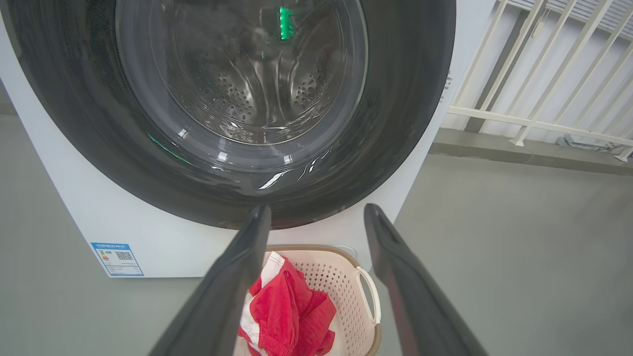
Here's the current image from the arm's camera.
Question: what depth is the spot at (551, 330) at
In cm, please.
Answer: About 64.3 cm

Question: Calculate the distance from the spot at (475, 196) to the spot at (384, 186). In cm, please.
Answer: About 98.8 cm

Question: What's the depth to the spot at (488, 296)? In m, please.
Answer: About 0.697 m

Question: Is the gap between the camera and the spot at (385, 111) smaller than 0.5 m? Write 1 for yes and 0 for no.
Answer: 1

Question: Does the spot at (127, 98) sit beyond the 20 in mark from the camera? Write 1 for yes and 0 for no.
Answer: 0

